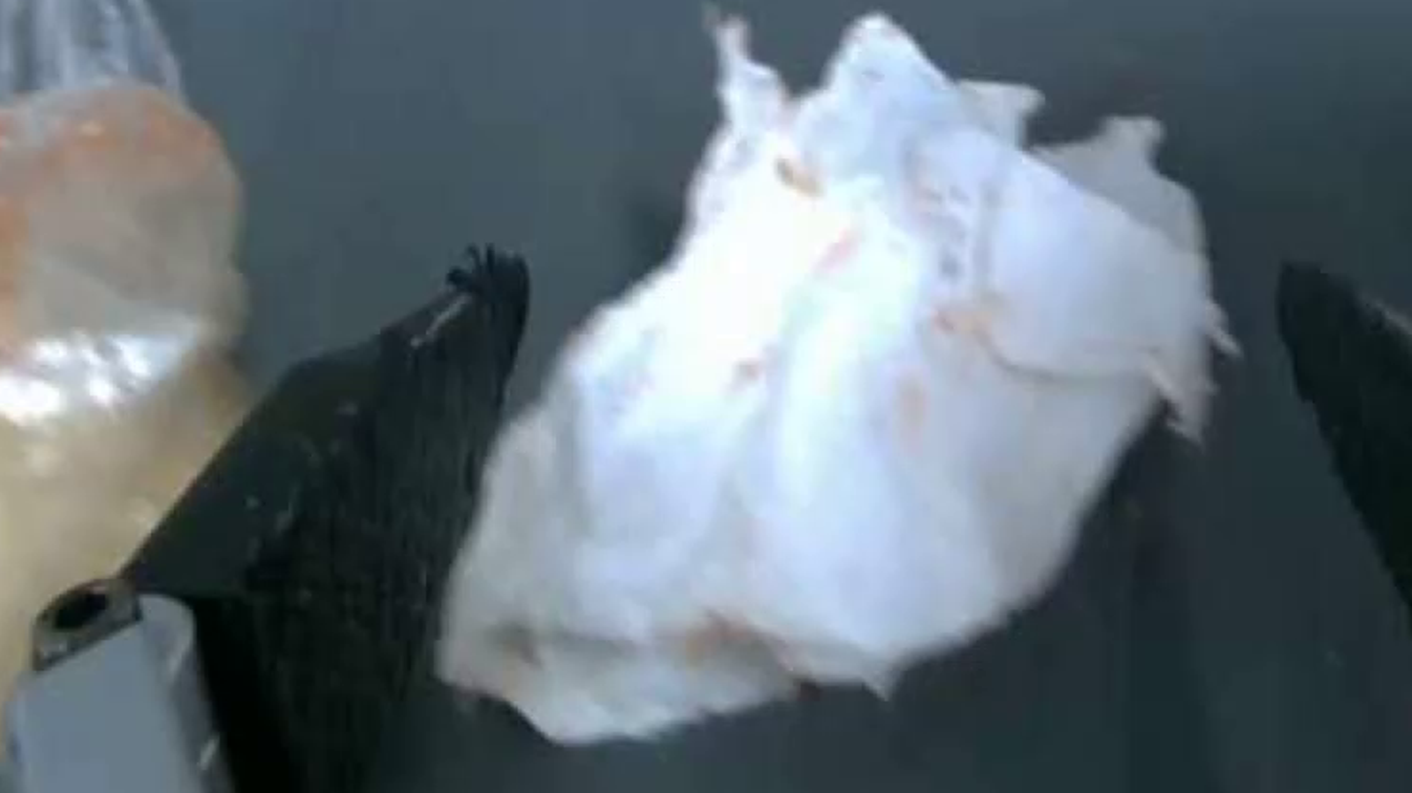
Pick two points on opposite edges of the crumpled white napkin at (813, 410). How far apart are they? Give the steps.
Actual size ≈ 6.7 cm
Opposite edges: (605, 304), (1075, 543)
Size in the image = √((1075 − 605)² + (543 − 304)²) = 527 px
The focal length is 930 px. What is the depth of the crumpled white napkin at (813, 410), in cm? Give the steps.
Depth = focal length × actual size / size in the image = 930 × 6.7 / 527 = 11.8 cm
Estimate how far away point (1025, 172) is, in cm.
13.7
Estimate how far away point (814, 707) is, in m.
0.122
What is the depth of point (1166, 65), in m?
0.180
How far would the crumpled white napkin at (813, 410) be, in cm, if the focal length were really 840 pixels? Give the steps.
Depth = focal length × actual size / size in the image = 840 × 6.7 / 527 = 10.7 cm
